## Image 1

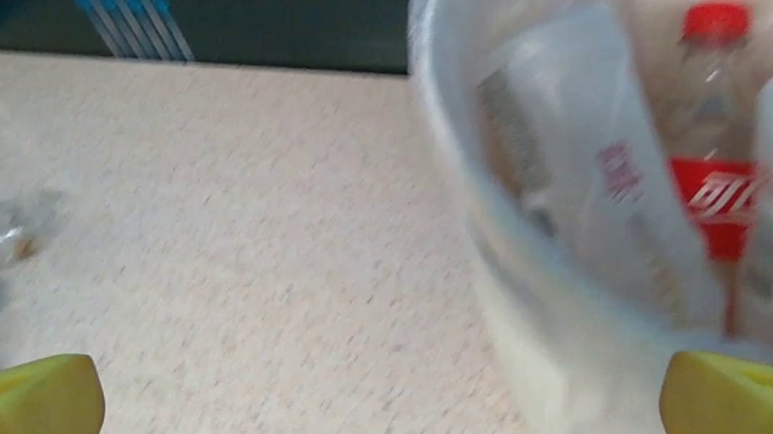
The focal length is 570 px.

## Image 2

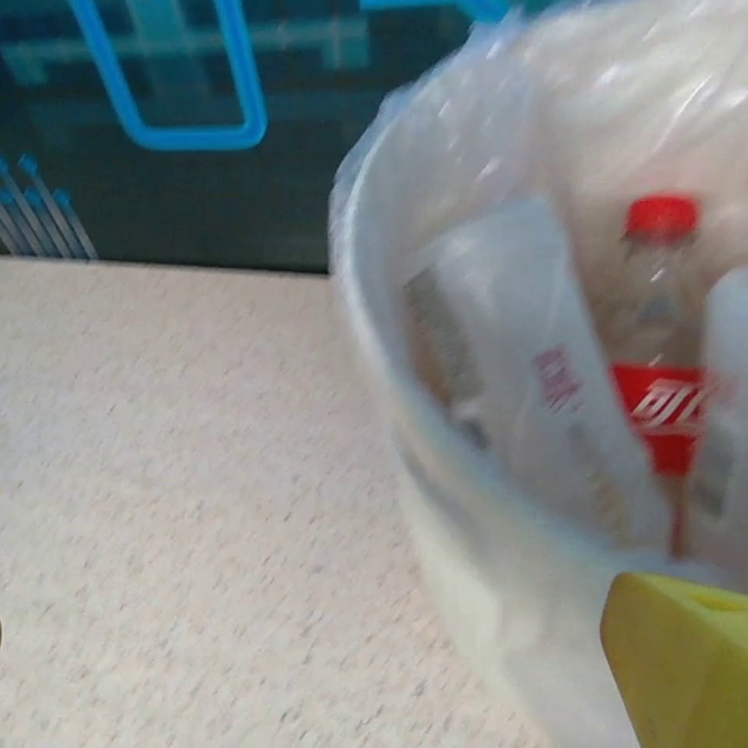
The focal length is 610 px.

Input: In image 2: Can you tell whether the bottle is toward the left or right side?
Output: right
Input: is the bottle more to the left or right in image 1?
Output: right
